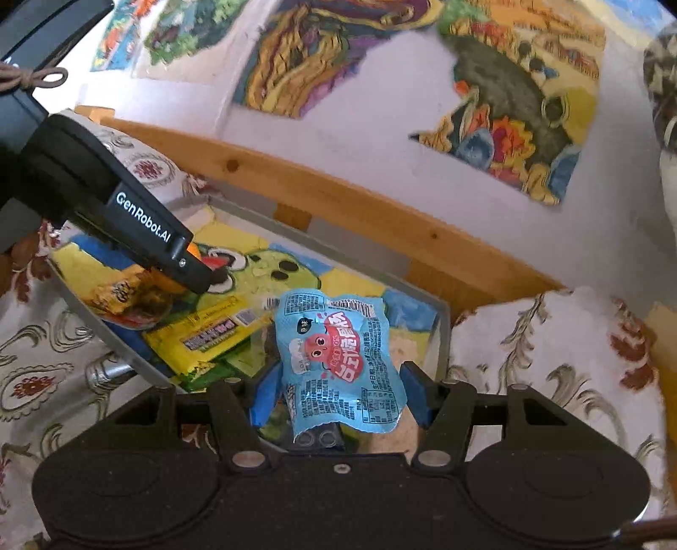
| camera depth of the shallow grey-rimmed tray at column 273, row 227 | 39.3 centimetres |
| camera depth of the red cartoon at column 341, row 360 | 14.1 centimetres |
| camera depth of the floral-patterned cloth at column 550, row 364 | 21.7 centimetres |
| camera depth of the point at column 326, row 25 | 35.9 centimetres |
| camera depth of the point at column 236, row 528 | 3.7 centimetres |
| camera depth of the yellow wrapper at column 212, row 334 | 23.2 centimetres |
